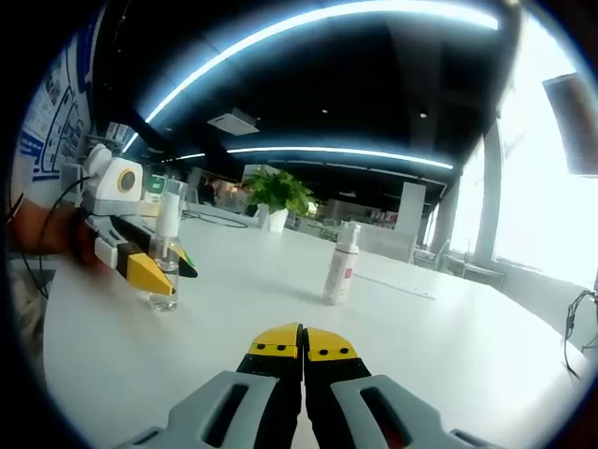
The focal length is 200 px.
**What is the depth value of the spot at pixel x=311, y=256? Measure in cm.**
around 60.1 cm

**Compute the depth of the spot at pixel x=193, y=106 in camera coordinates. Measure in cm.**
around 288.9 cm

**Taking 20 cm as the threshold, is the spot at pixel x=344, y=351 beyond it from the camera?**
no

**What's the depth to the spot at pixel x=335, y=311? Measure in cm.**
around 25.0 cm

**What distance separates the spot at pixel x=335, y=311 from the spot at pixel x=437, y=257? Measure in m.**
around 2.475 m

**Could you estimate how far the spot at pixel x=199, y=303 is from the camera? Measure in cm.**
around 17.9 cm

